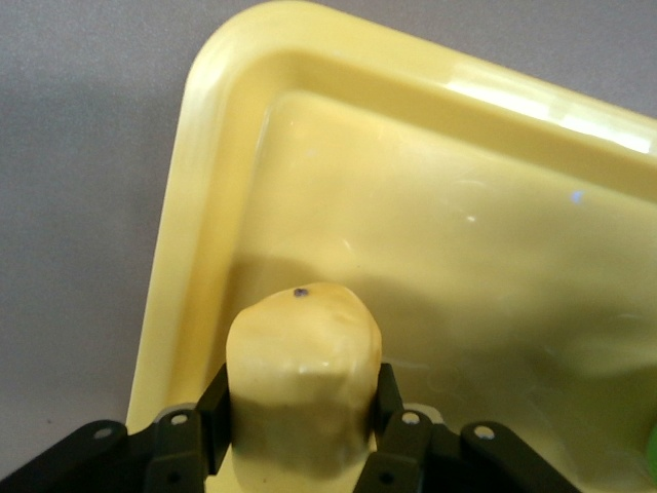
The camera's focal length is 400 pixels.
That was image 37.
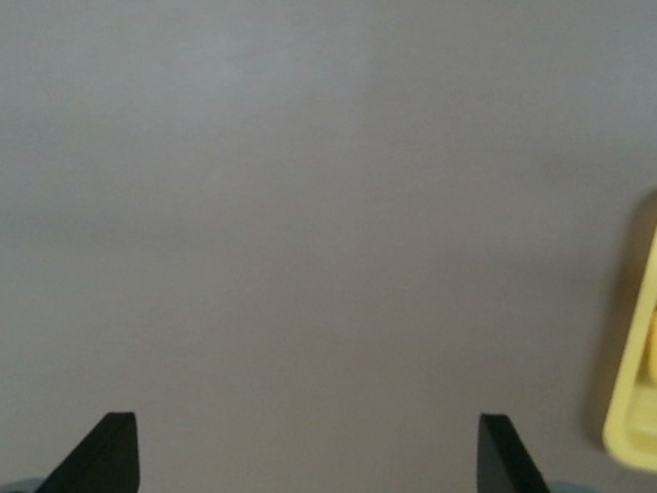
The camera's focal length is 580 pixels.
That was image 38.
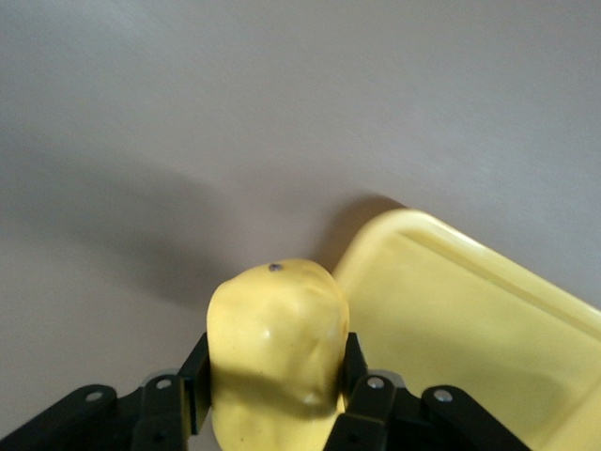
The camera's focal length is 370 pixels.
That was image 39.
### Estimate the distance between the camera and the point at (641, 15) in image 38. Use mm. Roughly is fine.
About 454 mm.

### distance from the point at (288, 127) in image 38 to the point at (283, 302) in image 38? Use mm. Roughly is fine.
Roughly 171 mm in a straight line.

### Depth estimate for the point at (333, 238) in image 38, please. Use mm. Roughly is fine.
552 mm from the camera.

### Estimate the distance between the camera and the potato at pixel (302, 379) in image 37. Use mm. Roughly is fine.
Approximately 124 mm.

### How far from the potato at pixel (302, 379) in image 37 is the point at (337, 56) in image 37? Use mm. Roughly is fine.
approx 109 mm

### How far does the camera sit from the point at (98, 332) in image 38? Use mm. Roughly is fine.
It's 630 mm away.

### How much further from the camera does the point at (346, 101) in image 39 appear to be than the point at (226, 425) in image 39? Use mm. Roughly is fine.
89 mm, approximately.

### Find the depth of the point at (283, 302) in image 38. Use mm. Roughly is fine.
It's 578 mm away.

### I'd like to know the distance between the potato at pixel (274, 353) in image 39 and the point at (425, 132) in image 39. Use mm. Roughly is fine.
About 175 mm apart.

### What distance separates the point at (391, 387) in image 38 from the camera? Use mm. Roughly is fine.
Approximately 575 mm.

